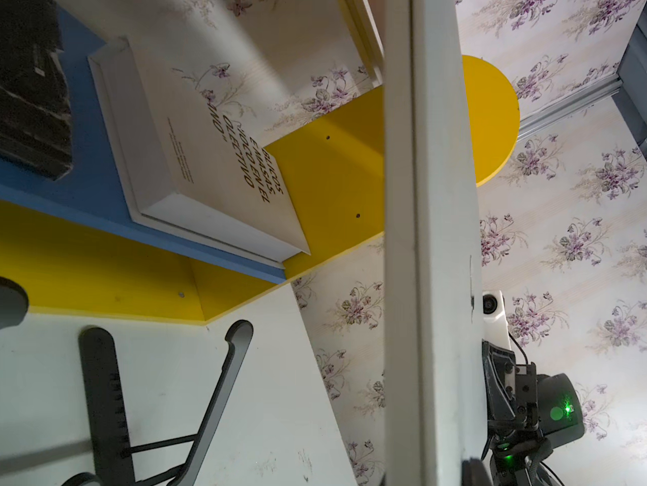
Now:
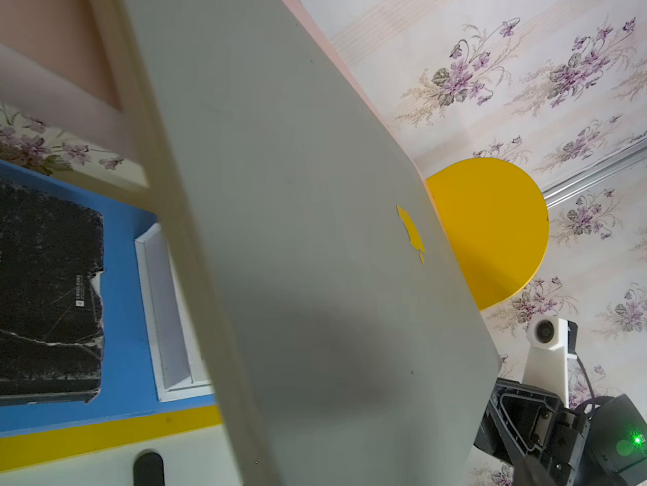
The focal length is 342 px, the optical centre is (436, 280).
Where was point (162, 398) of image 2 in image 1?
[134, 219]
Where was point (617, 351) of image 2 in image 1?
[562, 278]
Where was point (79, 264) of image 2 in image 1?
[34, 32]
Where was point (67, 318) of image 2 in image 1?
[25, 81]
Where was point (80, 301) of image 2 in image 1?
[39, 70]
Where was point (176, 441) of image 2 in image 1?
[128, 327]
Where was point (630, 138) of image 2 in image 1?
[572, 85]
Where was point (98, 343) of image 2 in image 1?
[65, 119]
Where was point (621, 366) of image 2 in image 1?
[566, 291]
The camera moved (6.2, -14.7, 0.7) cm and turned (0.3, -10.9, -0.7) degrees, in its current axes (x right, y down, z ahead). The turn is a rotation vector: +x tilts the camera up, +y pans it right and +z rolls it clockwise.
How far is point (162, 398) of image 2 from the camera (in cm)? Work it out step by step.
Same point in image 1: (134, 219)
Lens distortion: small, but non-square pixels can throw off triangulation
Estimated depth ≈ 30.9 cm
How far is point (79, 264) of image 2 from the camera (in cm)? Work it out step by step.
Same point in image 1: (34, 32)
Lens distortion: small, but non-square pixels can throw off triangulation
Estimated depth ≈ 27.2 cm
